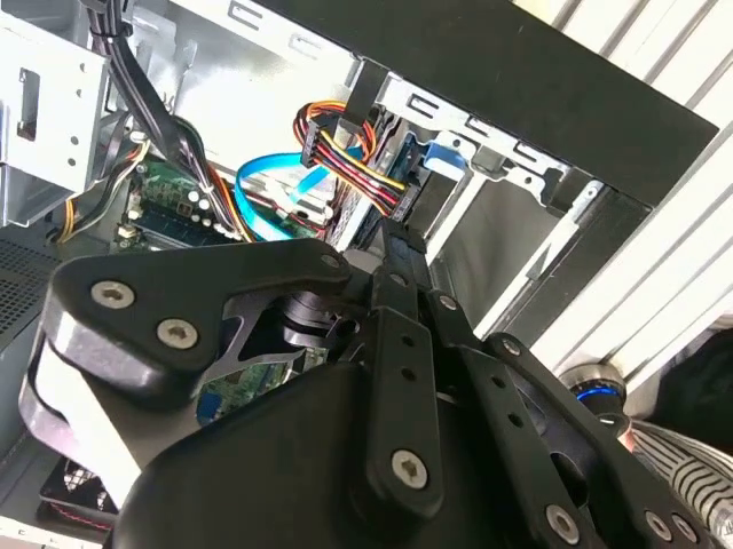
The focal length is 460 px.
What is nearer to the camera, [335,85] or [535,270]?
[535,270]

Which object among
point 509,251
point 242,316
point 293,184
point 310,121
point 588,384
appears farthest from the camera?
point 588,384

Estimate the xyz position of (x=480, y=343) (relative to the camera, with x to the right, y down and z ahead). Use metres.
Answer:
(0.030, 0.019, 0.118)

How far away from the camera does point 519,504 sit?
0.07 m

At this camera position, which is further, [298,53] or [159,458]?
[298,53]

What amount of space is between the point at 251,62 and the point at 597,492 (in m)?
0.33

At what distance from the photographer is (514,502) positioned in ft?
0.22

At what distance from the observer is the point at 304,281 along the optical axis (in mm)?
103

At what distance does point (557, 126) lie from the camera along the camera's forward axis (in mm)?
168

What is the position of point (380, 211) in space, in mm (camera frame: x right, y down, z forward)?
(7, -28, 206)

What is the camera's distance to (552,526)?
0.214ft

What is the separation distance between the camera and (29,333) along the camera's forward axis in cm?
30.4

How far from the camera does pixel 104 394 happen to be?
65mm

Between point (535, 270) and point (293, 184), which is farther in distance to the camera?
point (293, 184)

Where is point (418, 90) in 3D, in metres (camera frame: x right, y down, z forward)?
(0.020, -0.067, 0.167)

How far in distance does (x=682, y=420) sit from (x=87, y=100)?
0.89 metres

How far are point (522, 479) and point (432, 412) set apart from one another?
1.7 cm

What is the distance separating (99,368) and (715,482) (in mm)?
829

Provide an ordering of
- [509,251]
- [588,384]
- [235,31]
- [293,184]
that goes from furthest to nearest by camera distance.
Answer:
1. [588,384]
2. [293,184]
3. [509,251]
4. [235,31]

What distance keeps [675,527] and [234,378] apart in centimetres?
42.9

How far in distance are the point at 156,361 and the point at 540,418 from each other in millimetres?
85

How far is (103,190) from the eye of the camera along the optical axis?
36.0 cm

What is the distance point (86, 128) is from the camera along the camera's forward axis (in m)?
0.18
